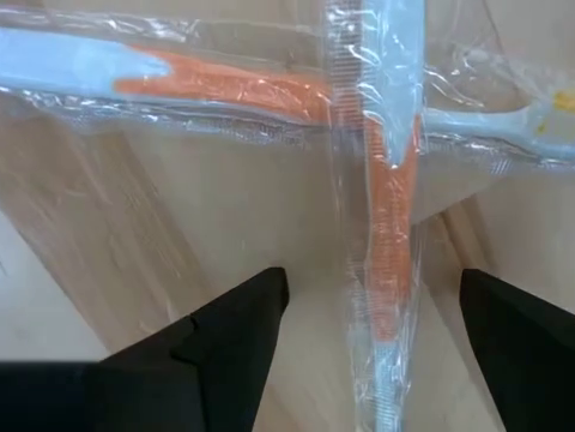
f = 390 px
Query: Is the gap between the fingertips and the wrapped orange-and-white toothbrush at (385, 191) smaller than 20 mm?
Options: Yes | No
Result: No
